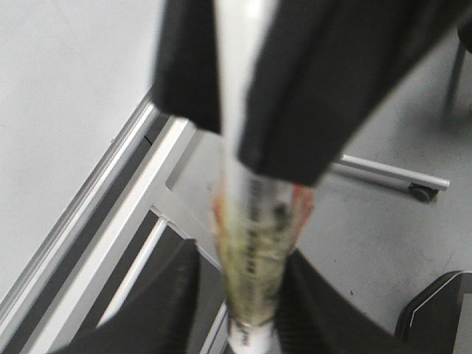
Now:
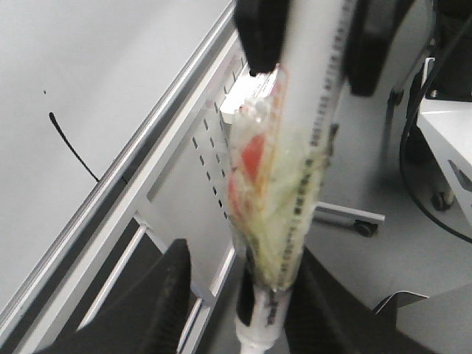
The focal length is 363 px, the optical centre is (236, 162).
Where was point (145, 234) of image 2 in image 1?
[168, 226]
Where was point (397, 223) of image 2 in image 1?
[463, 188]
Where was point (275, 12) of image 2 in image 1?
moved
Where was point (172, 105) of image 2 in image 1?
hidden
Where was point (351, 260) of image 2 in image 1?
[403, 228]
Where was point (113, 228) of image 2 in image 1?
[118, 233]
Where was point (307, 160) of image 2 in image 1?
moved
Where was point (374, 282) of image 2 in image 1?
[429, 254]
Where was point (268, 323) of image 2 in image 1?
moved
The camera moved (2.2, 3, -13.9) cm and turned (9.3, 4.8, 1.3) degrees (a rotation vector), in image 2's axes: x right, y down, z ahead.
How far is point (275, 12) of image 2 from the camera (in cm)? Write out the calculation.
Match in image 1: it moved, so can't triangulate
Depth by eye ≈ 7.0 cm
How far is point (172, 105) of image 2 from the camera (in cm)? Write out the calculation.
Match in image 1: hidden, so can't triangulate
Depth by eye ≈ 47.3 cm
